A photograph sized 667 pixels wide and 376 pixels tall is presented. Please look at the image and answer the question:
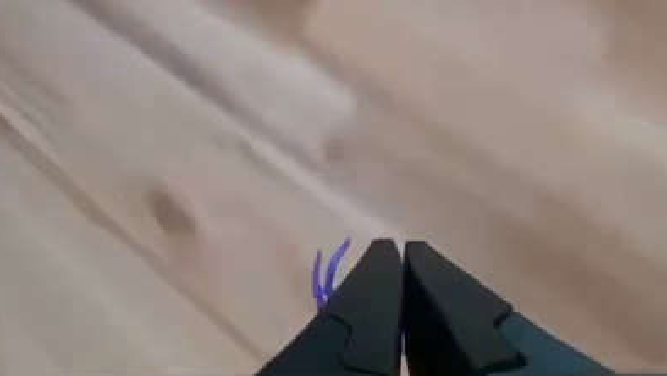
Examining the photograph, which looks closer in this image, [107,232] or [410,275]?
[410,275]

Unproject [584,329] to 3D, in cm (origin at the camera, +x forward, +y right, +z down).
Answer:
(22.2, 10.3, 5.8)

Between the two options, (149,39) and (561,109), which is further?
(149,39)

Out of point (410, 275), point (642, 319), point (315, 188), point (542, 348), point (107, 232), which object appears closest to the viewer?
point (542, 348)

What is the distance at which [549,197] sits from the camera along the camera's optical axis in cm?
23.2

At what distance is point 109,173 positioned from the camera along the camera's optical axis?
327 mm

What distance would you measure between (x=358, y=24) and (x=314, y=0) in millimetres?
29

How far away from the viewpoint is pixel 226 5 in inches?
12.01

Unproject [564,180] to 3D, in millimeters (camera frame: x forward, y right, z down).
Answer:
(230, 98, -3)

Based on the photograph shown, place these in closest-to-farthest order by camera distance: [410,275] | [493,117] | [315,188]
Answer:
[410,275], [493,117], [315,188]

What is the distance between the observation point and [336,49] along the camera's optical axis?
277mm

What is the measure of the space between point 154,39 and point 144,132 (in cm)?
5.5

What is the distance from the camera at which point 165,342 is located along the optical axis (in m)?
0.301

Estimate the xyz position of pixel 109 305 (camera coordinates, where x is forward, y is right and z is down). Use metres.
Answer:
(0.318, -0.127, 0.066)

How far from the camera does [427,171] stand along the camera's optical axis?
9.98 inches

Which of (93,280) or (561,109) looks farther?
(93,280)

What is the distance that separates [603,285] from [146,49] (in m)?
0.272

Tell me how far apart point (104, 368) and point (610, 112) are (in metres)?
0.293

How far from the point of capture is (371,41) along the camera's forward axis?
0.270 metres

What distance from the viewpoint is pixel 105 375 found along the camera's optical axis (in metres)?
0.315

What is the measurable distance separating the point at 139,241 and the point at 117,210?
0.95 inches

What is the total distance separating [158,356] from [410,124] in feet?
0.601

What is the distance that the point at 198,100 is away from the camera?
307 millimetres
